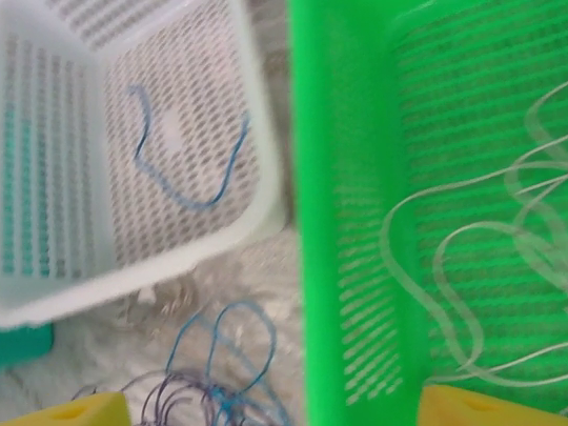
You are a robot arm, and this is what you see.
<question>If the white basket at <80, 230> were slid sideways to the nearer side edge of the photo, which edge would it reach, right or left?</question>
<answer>Left</answer>
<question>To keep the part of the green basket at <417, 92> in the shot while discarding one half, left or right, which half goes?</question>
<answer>Left</answer>
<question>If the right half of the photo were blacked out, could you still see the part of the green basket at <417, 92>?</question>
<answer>No</answer>
